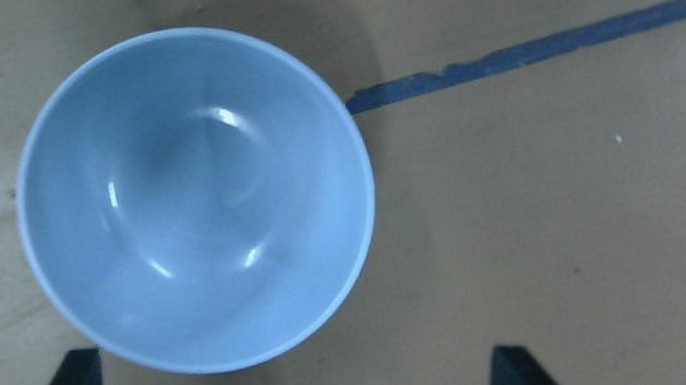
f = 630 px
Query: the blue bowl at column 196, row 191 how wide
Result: 5.2 inches
